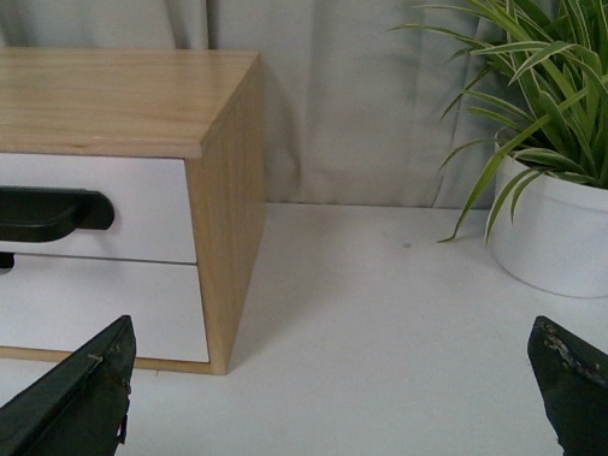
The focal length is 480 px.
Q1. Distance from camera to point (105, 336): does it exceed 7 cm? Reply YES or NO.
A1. YES

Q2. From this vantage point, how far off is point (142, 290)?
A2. 35.0 cm

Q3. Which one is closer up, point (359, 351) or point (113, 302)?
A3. point (113, 302)

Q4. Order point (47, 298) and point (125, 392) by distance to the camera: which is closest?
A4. point (125, 392)

